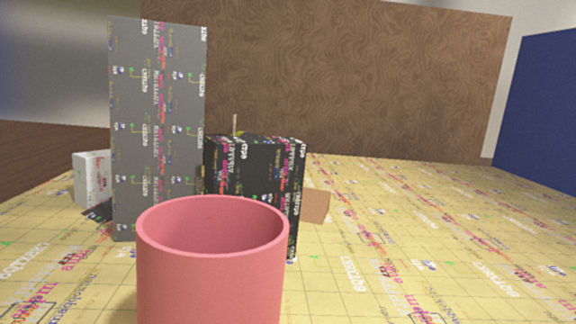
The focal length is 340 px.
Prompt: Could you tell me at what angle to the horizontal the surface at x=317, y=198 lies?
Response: 24°

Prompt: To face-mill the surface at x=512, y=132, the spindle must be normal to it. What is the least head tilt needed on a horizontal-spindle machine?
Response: 0°

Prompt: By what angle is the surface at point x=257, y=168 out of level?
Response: 90°

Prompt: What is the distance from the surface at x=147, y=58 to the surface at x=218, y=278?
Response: 238 millimeters

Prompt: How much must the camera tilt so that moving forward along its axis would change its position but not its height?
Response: 13°

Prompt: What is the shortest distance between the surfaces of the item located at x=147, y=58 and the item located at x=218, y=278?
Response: 87 millimeters

